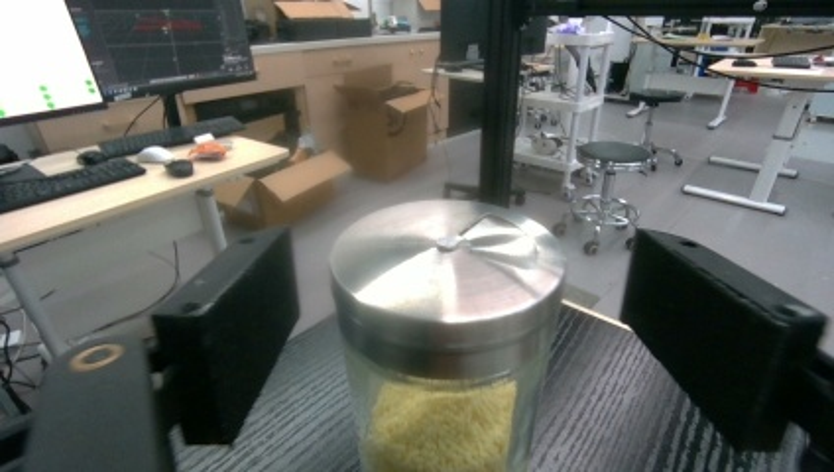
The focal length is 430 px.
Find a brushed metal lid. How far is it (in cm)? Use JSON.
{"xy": [447, 266], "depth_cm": 8.2}
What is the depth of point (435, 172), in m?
2.895
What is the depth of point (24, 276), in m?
1.165
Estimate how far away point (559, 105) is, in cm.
225.6
